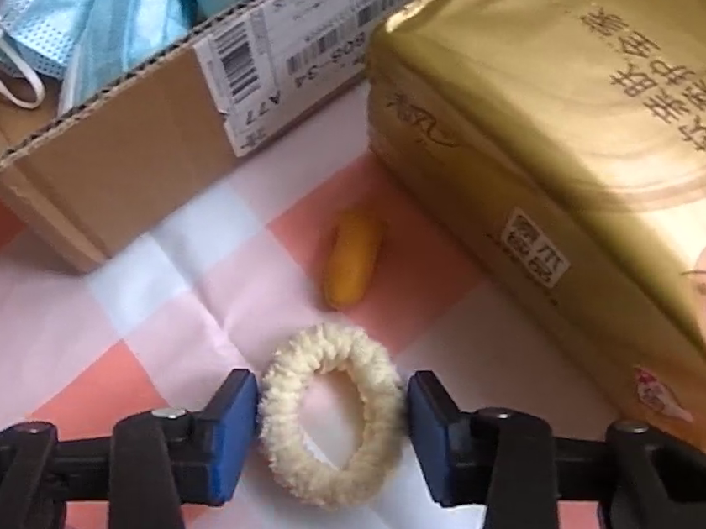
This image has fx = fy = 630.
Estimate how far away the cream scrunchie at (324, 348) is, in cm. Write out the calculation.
Actual size ≈ 4.4 cm
Opposite edges: (328, 322), (335, 507)
Size in pixels = √((335 - 328)² + (507 - 322)²) = 185 px
Depth = focal length × actual size / size in pixels = 630 × 4.4 / 185 = 15.0 cm
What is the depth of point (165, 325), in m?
0.181
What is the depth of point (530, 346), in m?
0.171
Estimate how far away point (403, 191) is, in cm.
19.4
